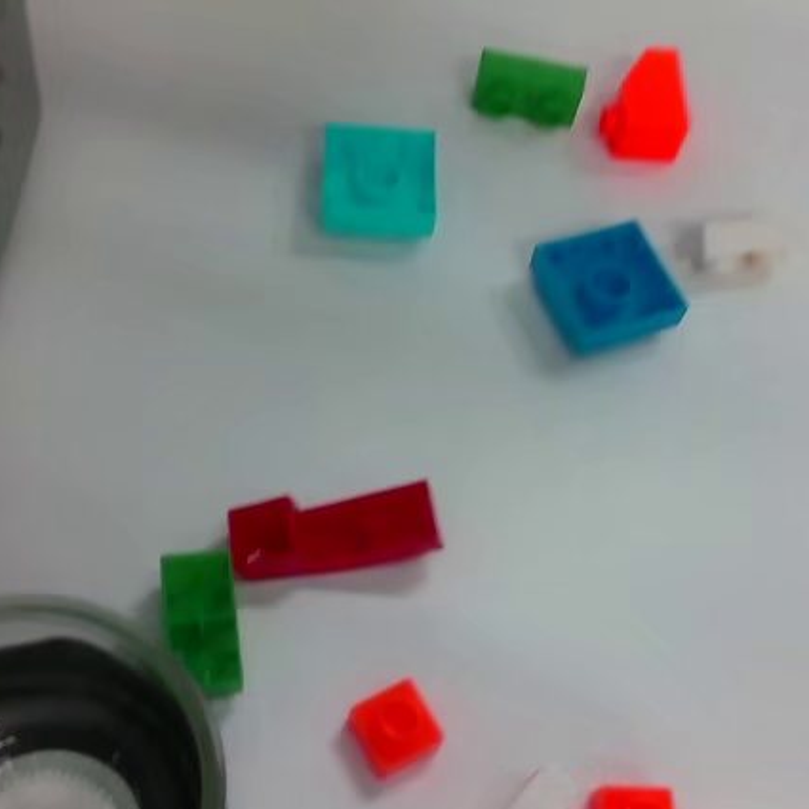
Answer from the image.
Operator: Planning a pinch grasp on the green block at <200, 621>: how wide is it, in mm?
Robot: 16 millimetres.
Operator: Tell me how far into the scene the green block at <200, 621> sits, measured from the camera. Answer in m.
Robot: 0.256 metres.
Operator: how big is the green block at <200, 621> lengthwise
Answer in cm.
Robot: 3.2 centimetres.
